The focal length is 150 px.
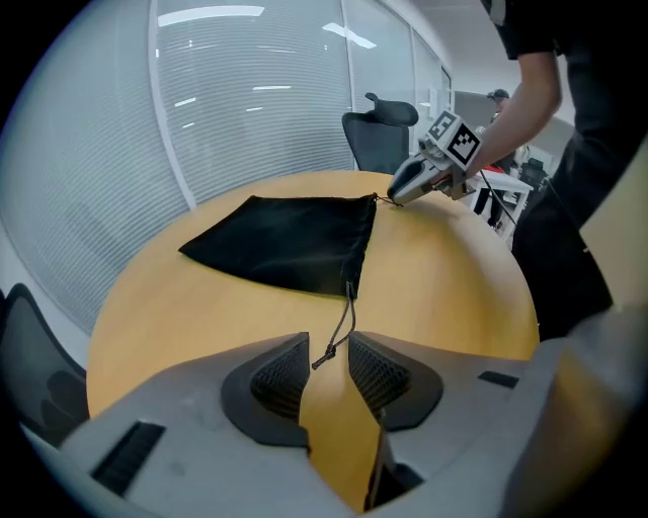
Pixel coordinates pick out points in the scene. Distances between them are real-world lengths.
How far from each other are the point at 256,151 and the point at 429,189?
798 mm

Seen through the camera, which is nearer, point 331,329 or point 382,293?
point 331,329

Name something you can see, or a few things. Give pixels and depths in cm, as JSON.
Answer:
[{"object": "bag", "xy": [289, 243], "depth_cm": 22.5}]

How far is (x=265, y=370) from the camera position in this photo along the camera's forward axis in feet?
0.169

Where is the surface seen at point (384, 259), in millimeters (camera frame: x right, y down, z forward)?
(73, 1, 188)

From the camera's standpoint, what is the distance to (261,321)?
0.136 m

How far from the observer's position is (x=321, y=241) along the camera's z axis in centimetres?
22.1

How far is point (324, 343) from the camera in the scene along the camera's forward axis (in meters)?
0.118

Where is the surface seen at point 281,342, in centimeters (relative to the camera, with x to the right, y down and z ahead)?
(-2.4, 4.5, 7.4)

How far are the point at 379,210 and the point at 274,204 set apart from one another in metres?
0.238

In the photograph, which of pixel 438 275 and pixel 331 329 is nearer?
pixel 331 329

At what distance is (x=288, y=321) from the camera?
0.136 m

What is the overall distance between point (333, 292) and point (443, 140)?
0.283 meters

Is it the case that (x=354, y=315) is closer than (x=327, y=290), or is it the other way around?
(x=354, y=315)

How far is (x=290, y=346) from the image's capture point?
72mm

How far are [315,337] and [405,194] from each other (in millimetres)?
282

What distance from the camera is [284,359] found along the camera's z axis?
0.064 metres

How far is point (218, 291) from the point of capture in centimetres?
16.7
